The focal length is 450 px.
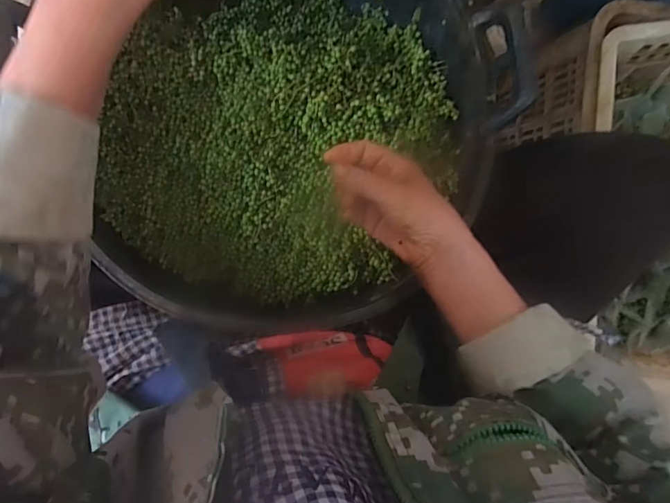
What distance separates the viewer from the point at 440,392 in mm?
402

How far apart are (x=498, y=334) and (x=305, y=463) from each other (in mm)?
196

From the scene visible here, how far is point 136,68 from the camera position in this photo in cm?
46.1

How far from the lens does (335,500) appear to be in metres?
0.199

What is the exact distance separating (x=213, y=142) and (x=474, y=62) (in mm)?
288

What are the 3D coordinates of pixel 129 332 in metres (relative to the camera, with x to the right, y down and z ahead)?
(-0.193, 0.076, 0.401)

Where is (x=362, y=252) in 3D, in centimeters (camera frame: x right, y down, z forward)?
(2.5, 0.1, 47.1)

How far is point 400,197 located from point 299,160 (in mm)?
176

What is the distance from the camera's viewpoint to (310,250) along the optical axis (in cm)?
47.2

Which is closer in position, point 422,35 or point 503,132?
point 422,35

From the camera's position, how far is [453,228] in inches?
14.22

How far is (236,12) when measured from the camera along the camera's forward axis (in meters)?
0.528

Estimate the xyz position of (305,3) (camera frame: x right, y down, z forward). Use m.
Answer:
(-0.040, -0.318, 0.571)

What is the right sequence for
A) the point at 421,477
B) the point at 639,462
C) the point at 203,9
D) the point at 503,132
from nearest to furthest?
the point at 421,477, the point at 639,462, the point at 203,9, the point at 503,132

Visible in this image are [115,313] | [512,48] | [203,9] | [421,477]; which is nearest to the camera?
[421,477]

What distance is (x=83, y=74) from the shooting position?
7.56 inches

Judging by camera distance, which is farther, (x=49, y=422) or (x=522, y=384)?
(x=522, y=384)

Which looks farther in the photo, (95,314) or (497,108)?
(497,108)

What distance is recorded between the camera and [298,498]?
200 millimetres

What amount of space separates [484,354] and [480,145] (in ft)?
0.713

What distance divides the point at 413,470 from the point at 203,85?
422mm

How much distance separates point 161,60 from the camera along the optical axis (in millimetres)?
470

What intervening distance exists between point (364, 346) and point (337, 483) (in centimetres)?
20.0
